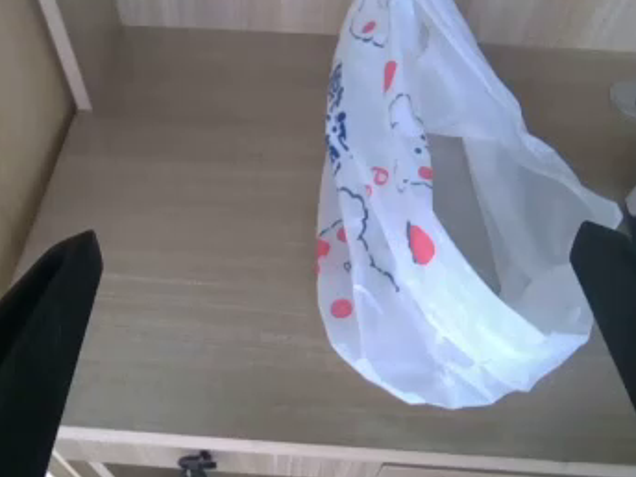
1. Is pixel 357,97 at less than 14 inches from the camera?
no
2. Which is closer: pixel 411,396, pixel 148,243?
pixel 411,396
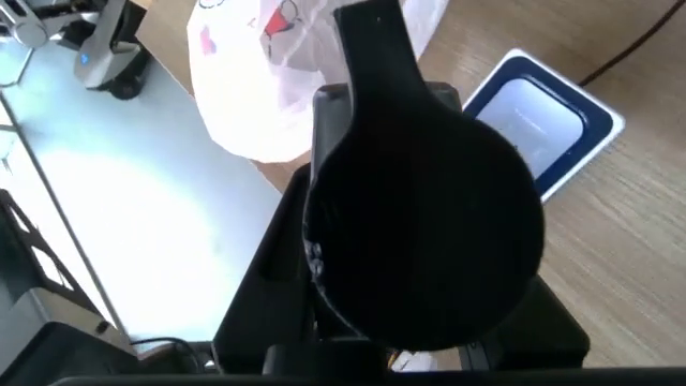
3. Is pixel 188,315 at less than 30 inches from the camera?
no
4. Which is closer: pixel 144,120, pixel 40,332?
pixel 40,332
